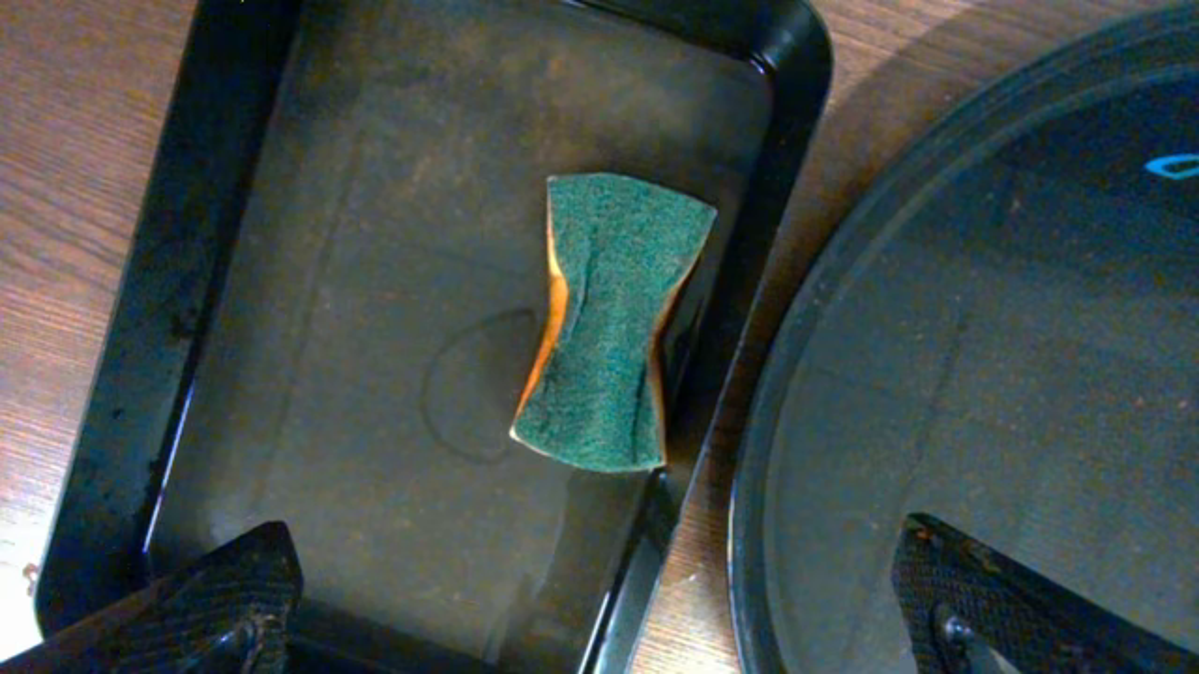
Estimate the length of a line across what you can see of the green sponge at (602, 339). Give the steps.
Actual size ≈ 9.4 cm
Edges: (576, 466), (636, 178)
Size in the image = √((636 − 576)² + (466 − 178)²) = 294 px
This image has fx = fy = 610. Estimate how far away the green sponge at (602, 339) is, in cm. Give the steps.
Depth = focal length × actual size / size in the image = 610 × 9.4 / 294 = 19.5 cm
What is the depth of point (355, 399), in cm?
22.5
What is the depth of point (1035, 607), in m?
0.067
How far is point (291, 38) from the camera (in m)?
0.218
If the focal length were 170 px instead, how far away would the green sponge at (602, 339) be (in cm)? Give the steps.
Depth = focal length × actual size / size in the image = 170 × 9.4 / 294 = 5.4 cm
